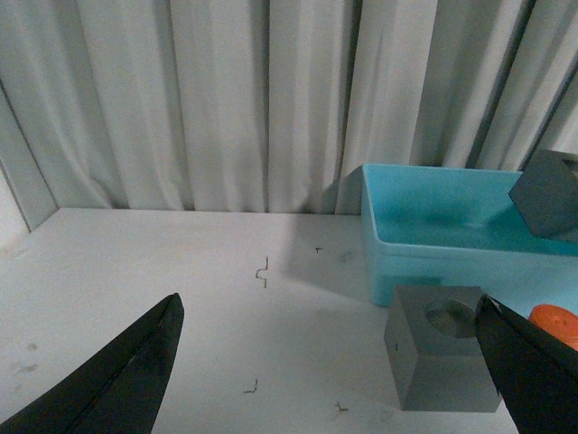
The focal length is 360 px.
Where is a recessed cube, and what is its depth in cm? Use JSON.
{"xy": [436, 359], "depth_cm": 30.2}
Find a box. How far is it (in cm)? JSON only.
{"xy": [442, 226], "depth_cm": 62.7}
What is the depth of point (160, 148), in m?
0.58
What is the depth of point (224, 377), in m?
0.37
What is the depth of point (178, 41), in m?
0.49
